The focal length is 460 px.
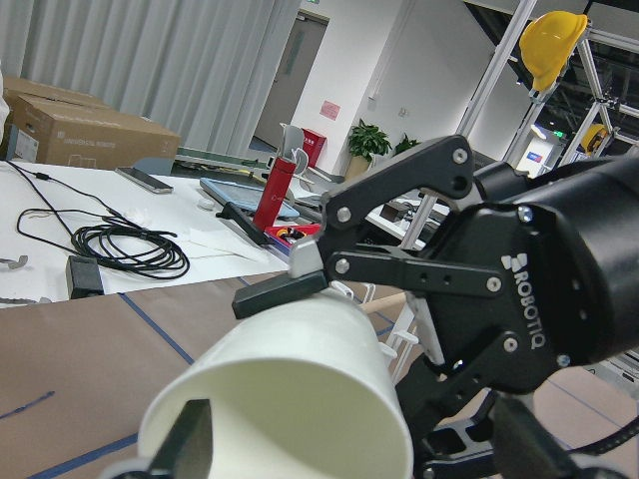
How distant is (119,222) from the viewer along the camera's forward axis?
1.039 m

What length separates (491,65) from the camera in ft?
4.097

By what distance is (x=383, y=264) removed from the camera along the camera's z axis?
0.179 m

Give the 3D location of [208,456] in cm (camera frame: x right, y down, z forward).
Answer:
(-3.4, 6.5, 13.9)

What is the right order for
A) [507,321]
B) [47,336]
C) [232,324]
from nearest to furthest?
[507,321], [47,336], [232,324]

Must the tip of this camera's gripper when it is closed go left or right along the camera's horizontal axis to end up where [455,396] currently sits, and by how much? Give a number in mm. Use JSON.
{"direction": "right", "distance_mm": 43}

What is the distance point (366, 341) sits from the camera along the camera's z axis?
0.160m

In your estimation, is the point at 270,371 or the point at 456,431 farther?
the point at 456,431

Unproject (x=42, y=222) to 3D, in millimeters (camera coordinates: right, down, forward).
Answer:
(-557, -39, 922)

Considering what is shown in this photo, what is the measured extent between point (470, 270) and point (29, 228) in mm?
935

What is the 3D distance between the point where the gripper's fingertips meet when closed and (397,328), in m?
0.516

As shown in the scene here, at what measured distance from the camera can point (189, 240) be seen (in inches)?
43.92

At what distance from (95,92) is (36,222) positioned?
3042 millimetres

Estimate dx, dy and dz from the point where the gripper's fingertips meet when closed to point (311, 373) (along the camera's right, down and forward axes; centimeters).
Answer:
(-1.6, -1.7, -1.8)

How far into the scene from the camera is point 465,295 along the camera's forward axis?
7.23 inches

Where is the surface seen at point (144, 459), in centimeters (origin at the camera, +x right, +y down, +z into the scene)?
(-4.5, 5.5, 11.6)

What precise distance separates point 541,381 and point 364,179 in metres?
0.113

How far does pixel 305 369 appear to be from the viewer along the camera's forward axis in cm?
14.2

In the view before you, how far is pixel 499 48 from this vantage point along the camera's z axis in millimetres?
1237

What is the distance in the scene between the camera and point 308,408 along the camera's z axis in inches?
5.74

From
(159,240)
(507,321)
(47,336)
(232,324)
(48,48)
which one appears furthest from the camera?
(48,48)

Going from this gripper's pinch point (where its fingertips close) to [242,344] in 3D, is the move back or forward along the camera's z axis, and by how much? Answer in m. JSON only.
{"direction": "back", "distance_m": 0.023}

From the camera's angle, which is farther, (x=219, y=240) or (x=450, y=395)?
(x=219, y=240)

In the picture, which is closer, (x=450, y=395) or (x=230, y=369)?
(x=230, y=369)

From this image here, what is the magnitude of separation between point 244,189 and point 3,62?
2457 mm

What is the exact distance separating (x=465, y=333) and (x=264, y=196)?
1200 millimetres

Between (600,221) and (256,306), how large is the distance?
0.428ft
